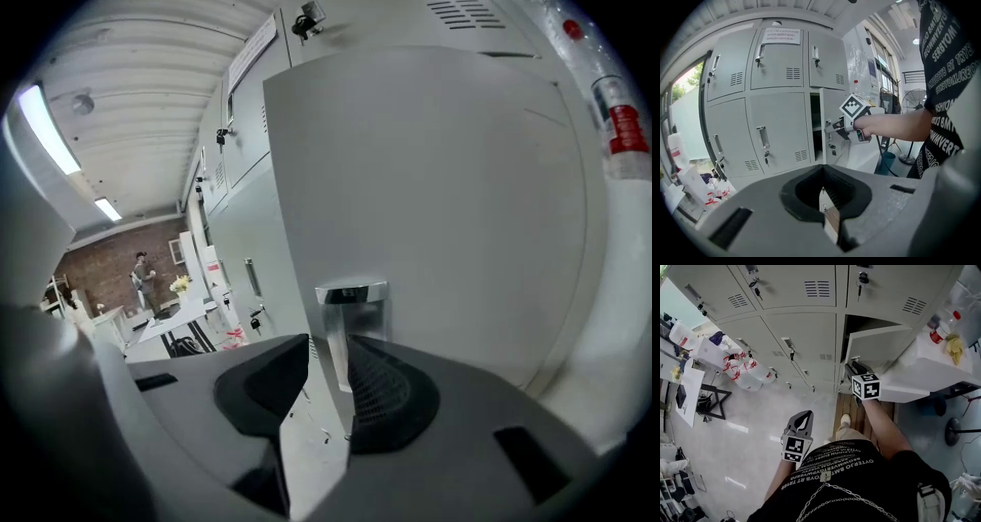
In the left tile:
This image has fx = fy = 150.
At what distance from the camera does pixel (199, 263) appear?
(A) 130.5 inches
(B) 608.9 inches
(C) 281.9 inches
A

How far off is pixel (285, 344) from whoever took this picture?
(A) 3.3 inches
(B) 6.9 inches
A

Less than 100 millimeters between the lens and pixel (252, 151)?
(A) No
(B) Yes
A

